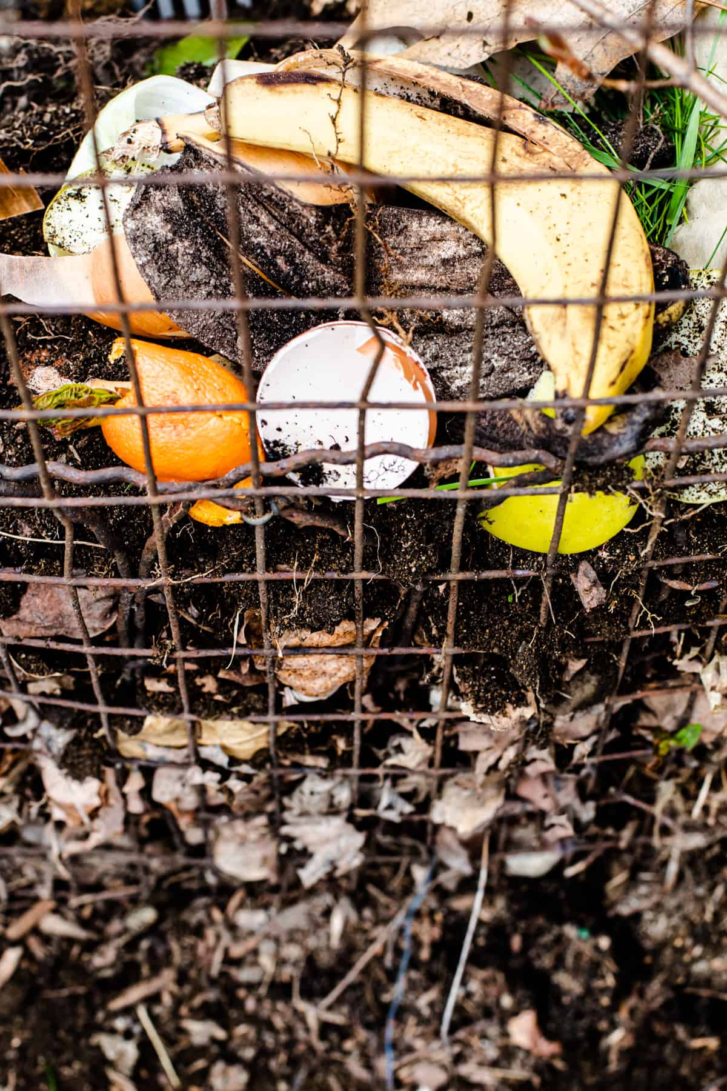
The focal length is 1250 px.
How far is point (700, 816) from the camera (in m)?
0.536
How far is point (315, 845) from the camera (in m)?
0.525
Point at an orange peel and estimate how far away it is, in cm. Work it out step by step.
Pixel: (181, 430)
Opposite edges: (114, 343), (232, 468)
Apparent span = √((232 − 114)² + (468 − 343)²) = 172 px
Actual span ≈ 5.2 cm
Depth = focal length × actual span / apparent span = 1250 × 5.2 / 172 = 37.8 cm
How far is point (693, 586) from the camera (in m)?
0.419
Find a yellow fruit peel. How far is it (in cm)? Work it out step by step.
Pixel: (577, 520)
Opposite edges: (481, 520), (635, 510)
Apparent span = √((635 − 481)² + (520 − 510)²) = 154 px
Actual span ≈ 4.9 cm
Depth = focal length × actual span / apparent span = 1250 × 4.9 / 154 = 39.8 cm
